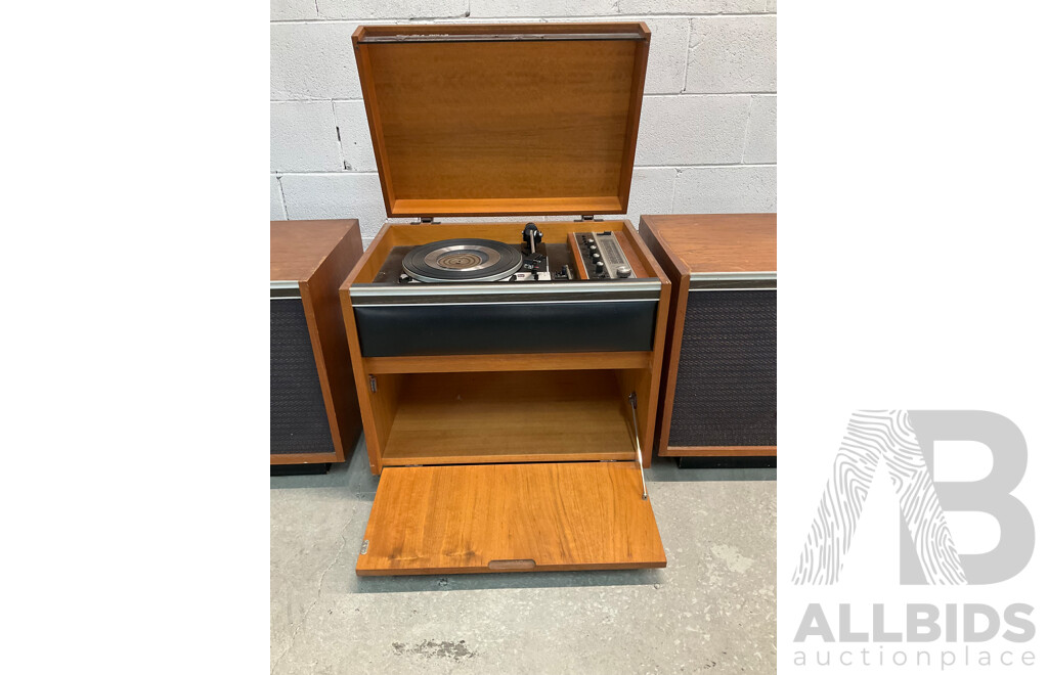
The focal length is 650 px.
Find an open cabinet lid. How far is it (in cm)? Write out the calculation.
Pixel: (510, 521)
Opposite edges: (368, 523), (654, 515)
Size in the image = √((654 - 368)² + (523 - 515)²) = 286 px
Real size ≈ 60.6 cm
Distance = focal length × real size / size in the image = 650 × 60.6 / 286 = 137.7 cm
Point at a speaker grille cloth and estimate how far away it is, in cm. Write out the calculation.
Pixel: (727, 371)
Opposite edges: (717, 445), (737, 293)
Size in the image = √((737 - 717)² + (445 - 293)²) = 153 px
Real size ≈ 34.7 cm
Distance = focal length × real size / size in the image = 650 × 34.7 / 153 = 147.4 cm
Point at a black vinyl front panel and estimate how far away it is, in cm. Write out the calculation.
Pixel: (505, 327)
Opposite edges: (357, 329), (653, 325)
Size in the image = √((653 - 357)² + (329 - 325)²) = 296 px
Real size ≈ 61.3 cm
Distance = focal length × real size / size in the image = 650 × 61.3 / 296 = 134.6 cm
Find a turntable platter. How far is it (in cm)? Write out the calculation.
Pixel: (463, 261)
Opposite edges: (403, 263), (523, 259)
Size in the image = √((523 - 403)² + (263 - 259)²) = 120 px
Real size ≈ 28.0 cm
Distance = focal length × real size / size in the image = 650 × 28.0 / 120 = 151.7 cm
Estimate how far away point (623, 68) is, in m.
1.497
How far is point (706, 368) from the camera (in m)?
1.470
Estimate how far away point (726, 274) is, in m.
1.368
